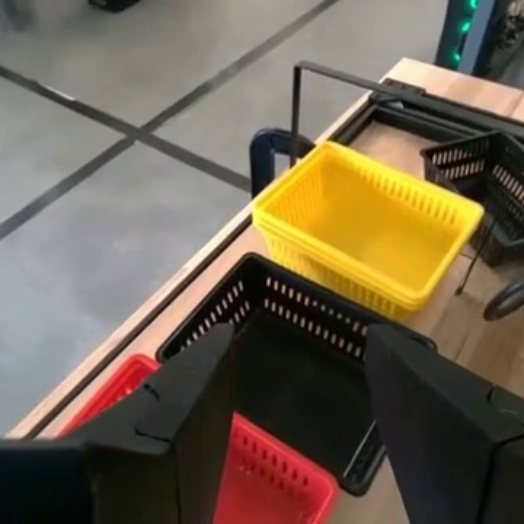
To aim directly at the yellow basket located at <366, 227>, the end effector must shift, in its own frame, down.
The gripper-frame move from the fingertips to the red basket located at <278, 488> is 0.3 cm left, 19.4 cm down and 15.1 cm forward.
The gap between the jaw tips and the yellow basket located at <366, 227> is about 36.1 cm.
